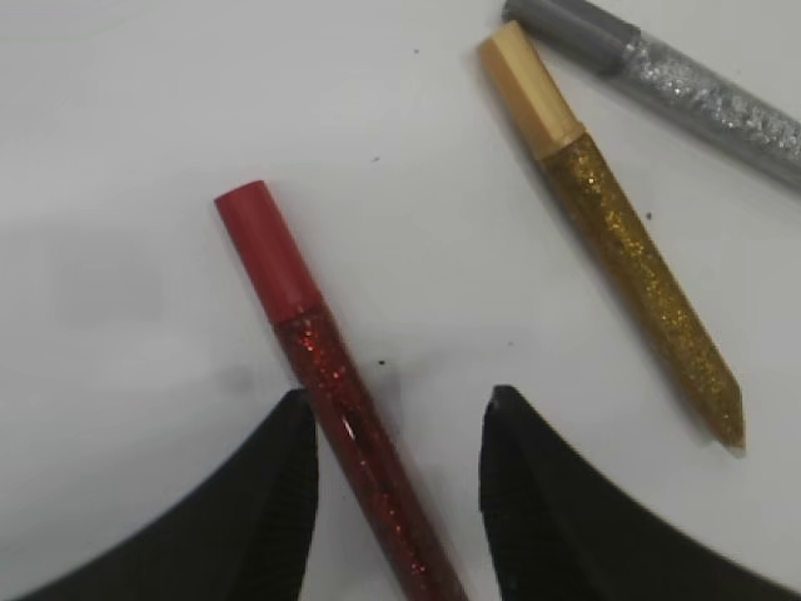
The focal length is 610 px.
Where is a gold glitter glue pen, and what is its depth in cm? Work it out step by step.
Pixel: (613, 231)
Endpoints: (492, 33), (743, 451)
Apparent size = sqrt((743 - 492)^2 + (451 - 33)^2) = 488 px
True size ≈ 13.0 cm
Distance from the camera = focal length * true size / apparent size = 610 * 13.0 / 488 = 16.2 cm
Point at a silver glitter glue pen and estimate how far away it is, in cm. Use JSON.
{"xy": [657, 82], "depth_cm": 15.5}
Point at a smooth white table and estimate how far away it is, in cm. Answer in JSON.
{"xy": [152, 150], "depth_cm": 14.4}
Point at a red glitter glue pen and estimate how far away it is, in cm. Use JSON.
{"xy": [332, 390], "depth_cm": 14.3}
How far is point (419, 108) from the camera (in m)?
0.155
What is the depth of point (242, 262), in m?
0.144
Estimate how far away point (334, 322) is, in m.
0.154
